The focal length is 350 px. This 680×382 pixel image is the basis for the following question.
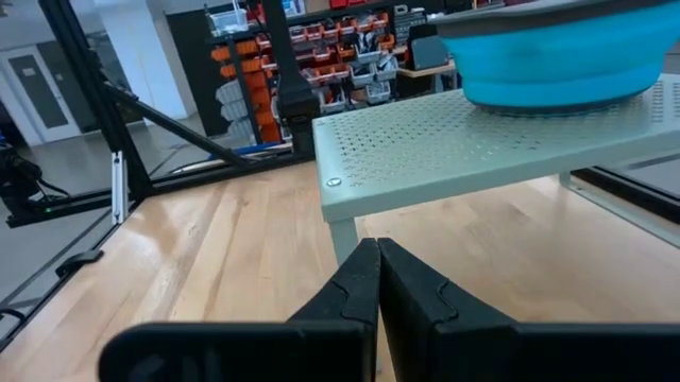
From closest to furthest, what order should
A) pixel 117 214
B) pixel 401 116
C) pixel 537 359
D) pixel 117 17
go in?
pixel 537 359 → pixel 401 116 → pixel 117 214 → pixel 117 17

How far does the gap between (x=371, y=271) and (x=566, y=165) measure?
0.571ft

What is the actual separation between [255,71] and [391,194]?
2608 mm

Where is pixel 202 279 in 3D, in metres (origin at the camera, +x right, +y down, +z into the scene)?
(-0.171, 0.106, 0.420)

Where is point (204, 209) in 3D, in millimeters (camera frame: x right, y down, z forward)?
(-247, 30, 618)

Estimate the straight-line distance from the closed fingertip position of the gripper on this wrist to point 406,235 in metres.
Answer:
0.329

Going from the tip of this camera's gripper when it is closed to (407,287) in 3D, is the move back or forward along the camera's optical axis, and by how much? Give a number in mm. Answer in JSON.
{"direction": "back", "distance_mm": 37}

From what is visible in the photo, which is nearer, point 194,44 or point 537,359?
point 537,359

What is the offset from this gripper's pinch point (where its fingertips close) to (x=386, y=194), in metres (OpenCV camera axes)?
(0.015, -0.018, 0.085)

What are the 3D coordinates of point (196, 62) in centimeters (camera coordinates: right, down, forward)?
(-160.1, -144.2, 375.4)

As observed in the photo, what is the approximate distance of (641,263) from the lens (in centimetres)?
31.2

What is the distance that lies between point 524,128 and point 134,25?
18.051 ft

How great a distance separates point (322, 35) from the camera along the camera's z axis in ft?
7.056

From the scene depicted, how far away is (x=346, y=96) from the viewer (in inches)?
91.97

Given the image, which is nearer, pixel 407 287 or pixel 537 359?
pixel 537 359

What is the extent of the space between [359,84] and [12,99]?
16.253 feet

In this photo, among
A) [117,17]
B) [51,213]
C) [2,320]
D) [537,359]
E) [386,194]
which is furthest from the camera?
[117,17]

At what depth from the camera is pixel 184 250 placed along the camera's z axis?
19.46 inches

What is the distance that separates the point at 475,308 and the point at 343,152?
0.719 feet

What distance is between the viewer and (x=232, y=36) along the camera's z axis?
2.442 meters

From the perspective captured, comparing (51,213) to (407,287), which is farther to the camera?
(51,213)

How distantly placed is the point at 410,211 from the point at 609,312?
0.247 metres

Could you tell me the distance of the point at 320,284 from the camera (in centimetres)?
37.3

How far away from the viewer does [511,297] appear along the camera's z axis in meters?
0.306

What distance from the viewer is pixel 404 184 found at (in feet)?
0.652

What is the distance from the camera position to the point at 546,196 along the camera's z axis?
0.446 m

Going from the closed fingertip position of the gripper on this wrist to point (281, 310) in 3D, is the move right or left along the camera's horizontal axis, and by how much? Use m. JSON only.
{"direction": "left", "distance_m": 0.072}
